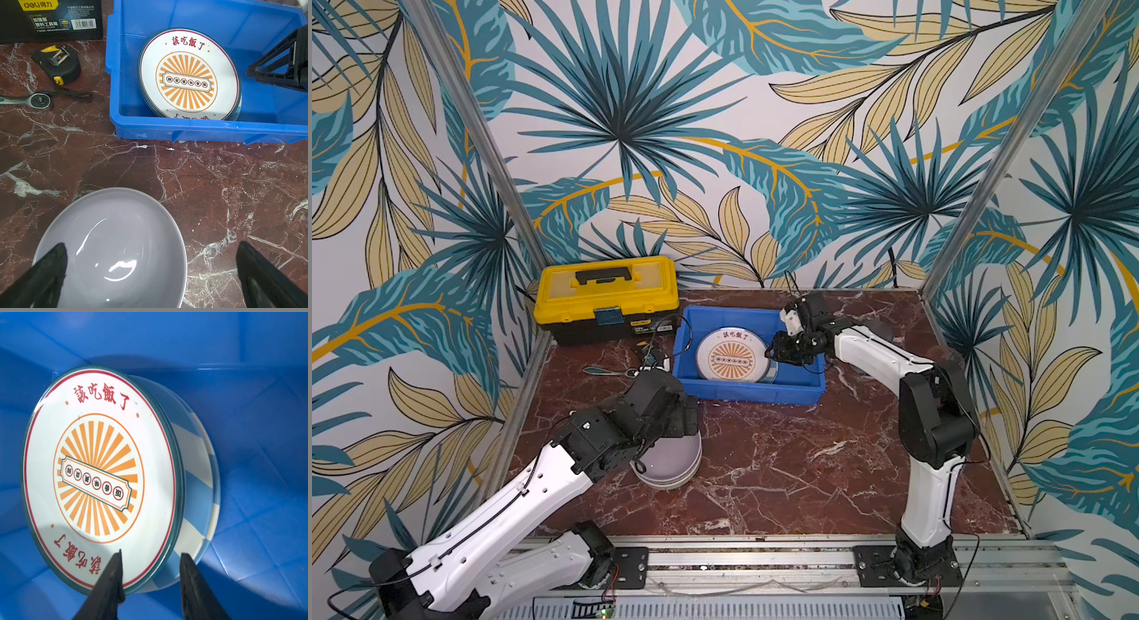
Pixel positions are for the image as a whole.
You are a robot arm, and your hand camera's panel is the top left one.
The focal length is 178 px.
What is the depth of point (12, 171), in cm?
27.9
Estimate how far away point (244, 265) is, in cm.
8.6
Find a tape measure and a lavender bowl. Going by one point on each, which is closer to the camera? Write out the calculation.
Tape measure: at (58, 64), depth ≈ 30.3 cm
Lavender bowl: at (118, 243), depth ≈ 24.4 cm
Depths: 24.4 < 30.3
Closer: lavender bowl
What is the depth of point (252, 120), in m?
0.375
